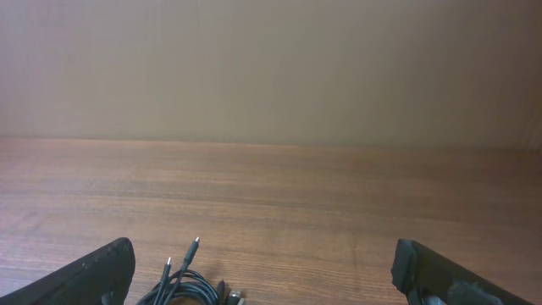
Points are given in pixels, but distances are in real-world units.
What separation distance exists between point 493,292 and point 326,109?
558 mm

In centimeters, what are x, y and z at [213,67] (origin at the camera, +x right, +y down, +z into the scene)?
(-11.6, -18.0, 58.6)

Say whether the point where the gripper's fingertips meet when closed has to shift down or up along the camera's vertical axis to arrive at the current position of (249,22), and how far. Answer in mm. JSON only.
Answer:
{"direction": "up", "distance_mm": 290}

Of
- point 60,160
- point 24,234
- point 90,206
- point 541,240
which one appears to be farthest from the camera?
point 60,160

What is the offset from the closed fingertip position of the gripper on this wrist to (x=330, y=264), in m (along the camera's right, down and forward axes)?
(0.073, 0.097, 0.225)

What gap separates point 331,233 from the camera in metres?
0.366

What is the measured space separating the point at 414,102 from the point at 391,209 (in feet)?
0.908

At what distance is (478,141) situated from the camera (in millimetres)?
588

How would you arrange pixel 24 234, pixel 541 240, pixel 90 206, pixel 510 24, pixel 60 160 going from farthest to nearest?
pixel 60 160 > pixel 510 24 > pixel 90 206 > pixel 24 234 > pixel 541 240

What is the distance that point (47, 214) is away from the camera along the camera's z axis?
1.361 ft

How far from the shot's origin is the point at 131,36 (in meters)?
0.577

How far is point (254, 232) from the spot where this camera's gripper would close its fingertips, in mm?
287

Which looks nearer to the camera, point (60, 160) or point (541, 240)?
point (541, 240)

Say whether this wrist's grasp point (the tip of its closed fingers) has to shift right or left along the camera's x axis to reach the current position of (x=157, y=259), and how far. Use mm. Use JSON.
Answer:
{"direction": "left", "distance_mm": 134}

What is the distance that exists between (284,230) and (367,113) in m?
0.346

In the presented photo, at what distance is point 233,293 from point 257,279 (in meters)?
0.032

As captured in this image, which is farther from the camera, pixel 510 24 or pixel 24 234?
pixel 510 24

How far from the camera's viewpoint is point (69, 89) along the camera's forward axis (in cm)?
64.5

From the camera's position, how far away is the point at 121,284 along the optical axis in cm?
8.6

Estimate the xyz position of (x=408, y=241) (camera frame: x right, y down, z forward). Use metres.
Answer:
(0.046, 0.029, 0.089)

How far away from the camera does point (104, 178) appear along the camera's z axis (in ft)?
1.672

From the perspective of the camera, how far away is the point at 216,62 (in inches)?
22.86

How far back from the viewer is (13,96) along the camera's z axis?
2.190 feet

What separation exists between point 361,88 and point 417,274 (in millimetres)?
538

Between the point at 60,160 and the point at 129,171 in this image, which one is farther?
the point at 60,160

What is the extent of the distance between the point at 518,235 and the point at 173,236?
17.87 inches

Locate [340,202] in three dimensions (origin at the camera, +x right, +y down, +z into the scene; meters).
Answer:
(0.112, 0.080, 0.429)
